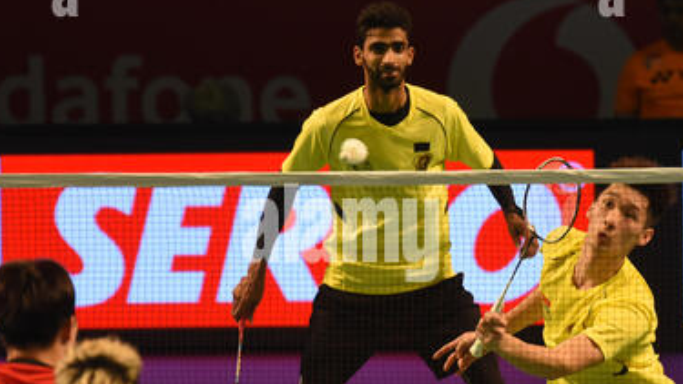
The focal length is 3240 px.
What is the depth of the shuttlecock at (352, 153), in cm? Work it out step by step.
Edges: (339, 152), (368, 152)
Real size ≈ 12.8 cm
Size in pixels = 368 − 339 = 29 px
Depth = focal length × real size ÷ size in pixels = 3240 × 12.8 ÷ 29 = 1430.1 cm
